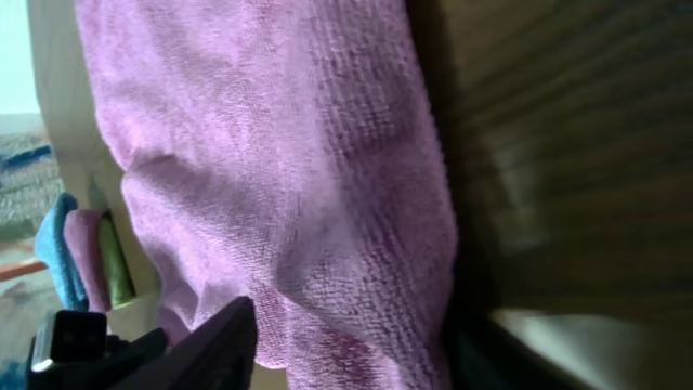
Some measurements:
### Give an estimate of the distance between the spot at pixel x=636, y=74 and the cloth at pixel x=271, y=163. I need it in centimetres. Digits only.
10.0

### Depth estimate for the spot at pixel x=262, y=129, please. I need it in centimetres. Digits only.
12.7

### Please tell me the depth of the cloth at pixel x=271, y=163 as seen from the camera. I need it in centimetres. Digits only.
12.4

